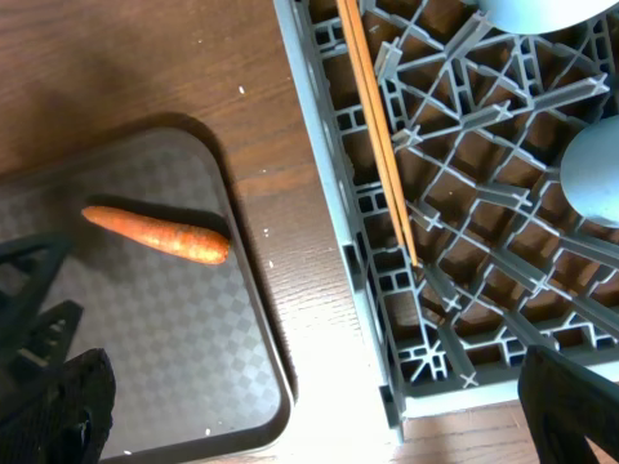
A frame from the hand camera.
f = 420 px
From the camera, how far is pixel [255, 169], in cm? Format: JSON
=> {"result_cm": 35.7}
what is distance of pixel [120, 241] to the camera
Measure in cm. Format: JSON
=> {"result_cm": 38.0}
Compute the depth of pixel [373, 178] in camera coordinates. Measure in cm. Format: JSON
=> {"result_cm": 33.7}
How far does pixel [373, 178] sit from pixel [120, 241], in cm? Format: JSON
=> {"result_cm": 23.4}
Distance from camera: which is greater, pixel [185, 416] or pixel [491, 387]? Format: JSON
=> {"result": "pixel [185, 416]"}
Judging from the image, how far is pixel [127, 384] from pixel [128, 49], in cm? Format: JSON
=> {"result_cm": 30.9}
